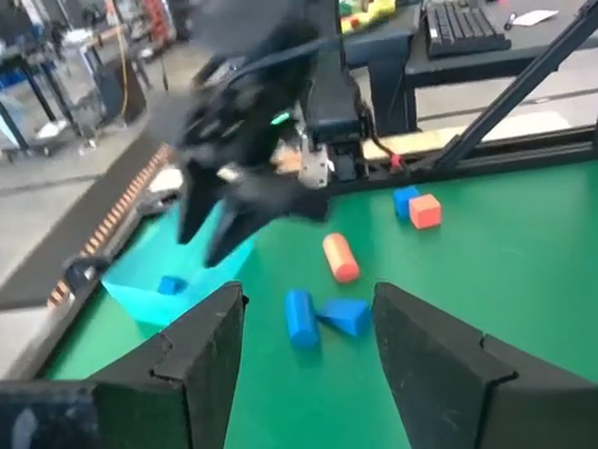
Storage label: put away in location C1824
(1) Tell me which of point column 244, row 124 and point column 56, row 338 sits nearer to the lens.
Solution: Pretty sure it's point column 244, row 124.
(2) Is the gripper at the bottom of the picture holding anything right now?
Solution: No, its jaws look empty.
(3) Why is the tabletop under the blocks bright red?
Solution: It's green, not red.
(4) How far do you reckon point column 562, row 182 is from point column 253, row 293?
Solution: Roughly 16.8 inches.
(5) Which is farther away in this picture, point column 493, row 41 or the teal bin at column 140, row 299?
Solution: The farther one is point column 493, row 41.
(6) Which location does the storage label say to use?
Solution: The label says to use location C1824.
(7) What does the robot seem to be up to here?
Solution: Picking up and sorting coloured blocks.
